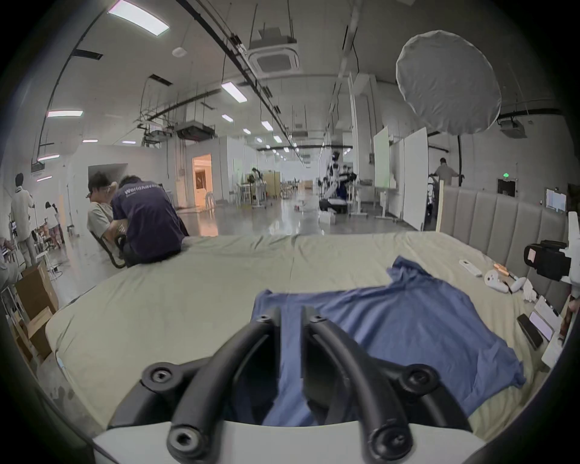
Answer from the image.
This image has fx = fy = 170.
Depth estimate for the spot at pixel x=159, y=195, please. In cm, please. 81.3 centimetres.
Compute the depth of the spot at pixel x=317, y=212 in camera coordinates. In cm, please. 437.6 centimetres.
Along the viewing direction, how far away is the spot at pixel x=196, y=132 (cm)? 525.3 centimetres.
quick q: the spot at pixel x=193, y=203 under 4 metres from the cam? No.
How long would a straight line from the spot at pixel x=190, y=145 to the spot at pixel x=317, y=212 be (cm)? 628.0 centimetres.
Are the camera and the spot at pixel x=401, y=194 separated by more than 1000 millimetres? Yes.
